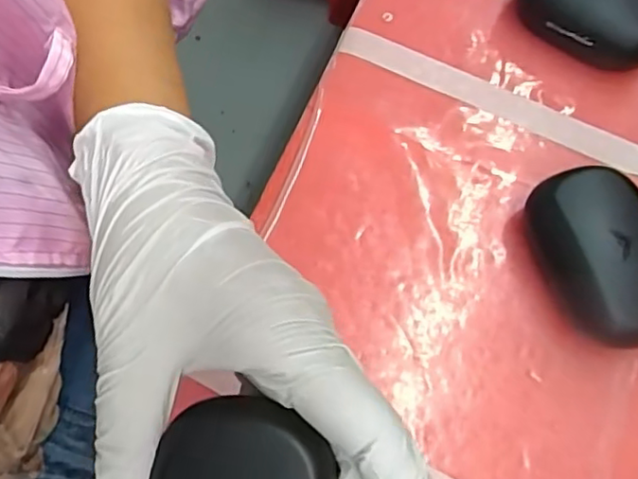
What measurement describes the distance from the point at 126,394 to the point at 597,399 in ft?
0.749

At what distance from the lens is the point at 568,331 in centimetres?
31.5

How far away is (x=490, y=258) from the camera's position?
1.068ft

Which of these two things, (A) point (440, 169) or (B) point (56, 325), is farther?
(A) point (440, 169)

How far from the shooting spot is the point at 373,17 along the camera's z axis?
374mm

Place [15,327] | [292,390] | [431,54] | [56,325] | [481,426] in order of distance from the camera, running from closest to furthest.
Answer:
[292,390] → [15,327] → [56,325] → [481,426] → [431,54]

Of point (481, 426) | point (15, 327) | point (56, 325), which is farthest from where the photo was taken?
point (481, 426)

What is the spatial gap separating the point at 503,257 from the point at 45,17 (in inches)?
9.53

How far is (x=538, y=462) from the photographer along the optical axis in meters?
0.294

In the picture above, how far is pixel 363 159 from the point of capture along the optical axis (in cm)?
33.8

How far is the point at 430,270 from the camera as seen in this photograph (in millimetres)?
320

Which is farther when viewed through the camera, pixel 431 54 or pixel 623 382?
pixel 431 54

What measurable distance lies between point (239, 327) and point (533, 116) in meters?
0.249

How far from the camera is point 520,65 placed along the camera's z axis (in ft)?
1.219

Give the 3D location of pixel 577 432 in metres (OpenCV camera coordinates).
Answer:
(0.118, 0.088, 0.300)

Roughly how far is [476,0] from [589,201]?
158mm

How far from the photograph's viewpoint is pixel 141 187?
20.0 cm

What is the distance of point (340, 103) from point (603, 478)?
0.738 ft

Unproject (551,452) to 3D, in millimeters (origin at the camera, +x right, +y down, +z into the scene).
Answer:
(104, 97, 296)

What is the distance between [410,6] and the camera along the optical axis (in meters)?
0.377

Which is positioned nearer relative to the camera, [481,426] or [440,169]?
[481,426]

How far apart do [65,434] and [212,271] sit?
7.71 inches

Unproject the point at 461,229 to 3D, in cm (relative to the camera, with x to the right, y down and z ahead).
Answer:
(7.3, -0.6, 32.8)
